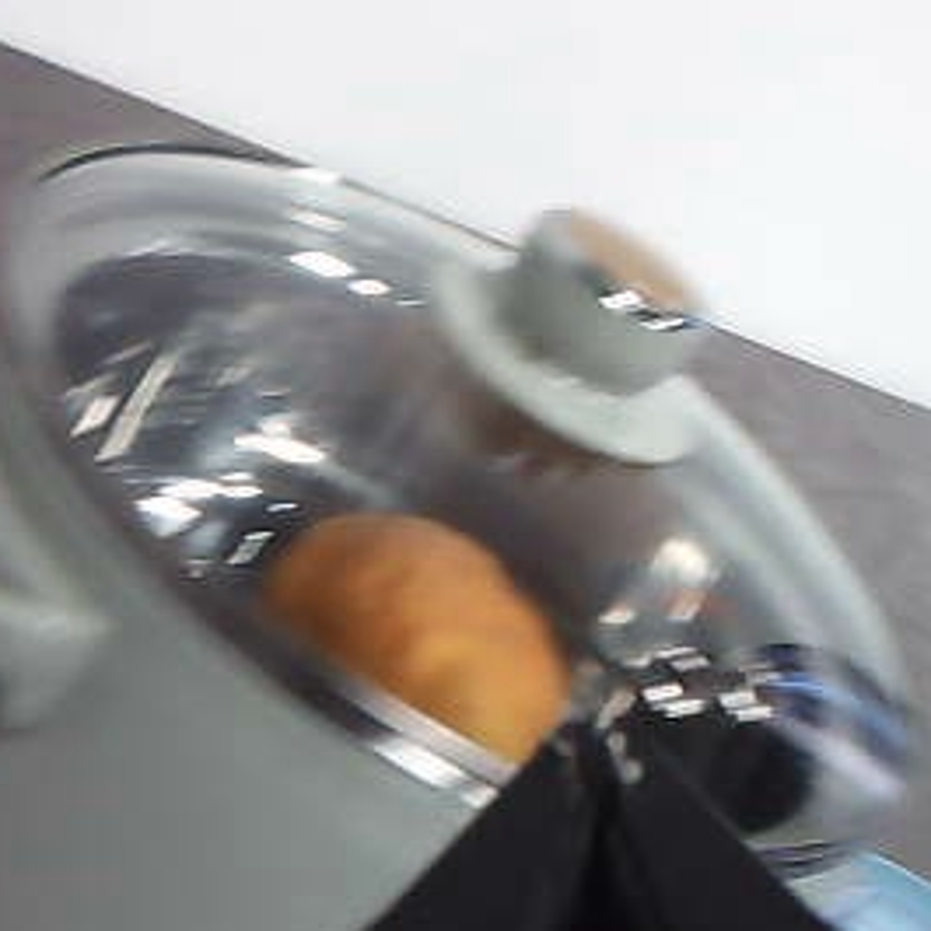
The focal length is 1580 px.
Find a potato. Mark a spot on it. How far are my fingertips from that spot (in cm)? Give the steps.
Where the fingertips would meet: pixel (595, 770), depth ≈ 13.3 cm
Potato: pixel (421, 610), depth ≈ 36.8 cm
Forward = object depth - fingertip depth = 36.8 - 13.3 = 23.5 cm
Right of the fingertips ≈ -4.0 cm
Down from the fingertips ≈ 1.0 cm
Straight-line distance = √(forward² + right² + down²) = √(23.5² + (-4.0)² + 1.0²) = 23.9 cm
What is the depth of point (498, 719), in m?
0.357
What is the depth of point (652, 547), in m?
0.454
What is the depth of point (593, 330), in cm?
33.5
